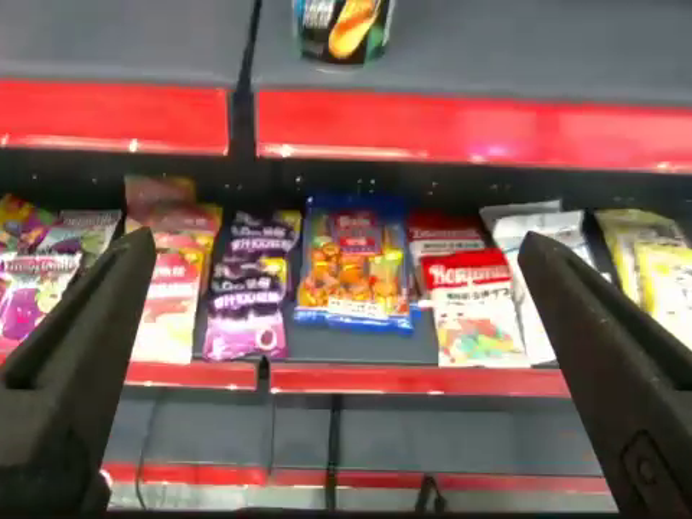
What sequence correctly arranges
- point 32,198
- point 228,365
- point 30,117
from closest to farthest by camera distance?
point 30,117, point 228,365, point 32,198

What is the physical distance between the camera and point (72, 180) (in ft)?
2.360

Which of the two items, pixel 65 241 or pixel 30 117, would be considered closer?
pixel 30 117

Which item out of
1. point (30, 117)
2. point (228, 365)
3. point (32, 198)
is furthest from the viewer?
point (32, 198)

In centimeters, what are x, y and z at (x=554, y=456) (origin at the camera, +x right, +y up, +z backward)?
(41.0, -39.0, -95.7)

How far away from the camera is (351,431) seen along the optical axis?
925 mm

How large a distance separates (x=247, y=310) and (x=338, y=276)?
0.134 meters

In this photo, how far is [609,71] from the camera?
0.334 m

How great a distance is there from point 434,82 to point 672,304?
622 mm

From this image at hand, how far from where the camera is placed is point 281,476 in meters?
0.874

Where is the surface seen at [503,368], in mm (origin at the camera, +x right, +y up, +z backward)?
(209, -145, -643)

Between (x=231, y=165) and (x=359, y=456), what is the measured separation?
1.938ft

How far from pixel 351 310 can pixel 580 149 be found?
1.215 ft

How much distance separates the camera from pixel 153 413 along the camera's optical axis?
0.885 meters

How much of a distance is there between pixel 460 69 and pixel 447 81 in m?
0.019

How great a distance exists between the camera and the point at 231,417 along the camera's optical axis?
0.901m

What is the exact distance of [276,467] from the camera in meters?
0.872

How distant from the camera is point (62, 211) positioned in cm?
73.5

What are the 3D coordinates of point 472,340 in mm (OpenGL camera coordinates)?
(169, -110, -649)

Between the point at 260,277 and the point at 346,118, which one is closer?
the point at 346,118

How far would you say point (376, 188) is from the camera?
0.760 m

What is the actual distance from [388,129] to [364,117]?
0.017m

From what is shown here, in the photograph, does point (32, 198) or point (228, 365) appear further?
point (32, 198)
